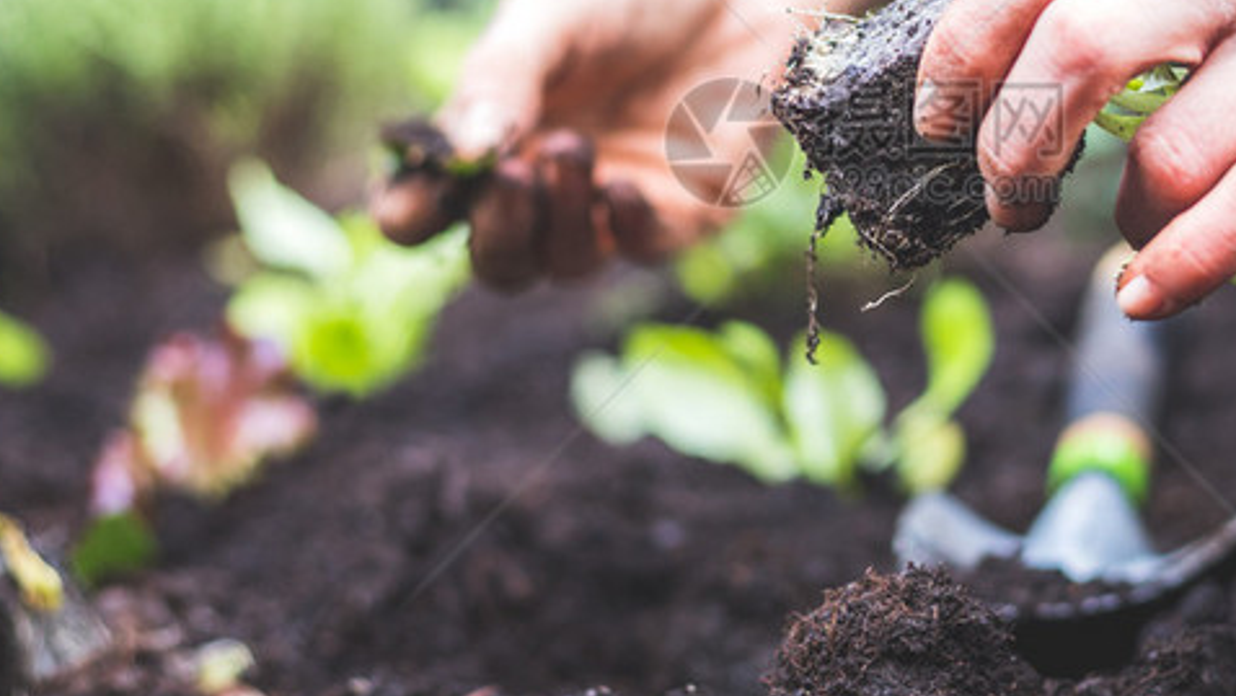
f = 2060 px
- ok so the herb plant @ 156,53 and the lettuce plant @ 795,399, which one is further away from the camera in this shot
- The herb plant
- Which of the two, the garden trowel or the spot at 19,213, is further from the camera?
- The spot at 19,213
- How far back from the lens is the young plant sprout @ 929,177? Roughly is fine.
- 41 centimeters
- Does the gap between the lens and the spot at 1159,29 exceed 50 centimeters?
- No
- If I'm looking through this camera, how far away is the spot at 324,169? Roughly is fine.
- 100 centimeters
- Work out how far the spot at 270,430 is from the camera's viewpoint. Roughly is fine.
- 65 centimeters
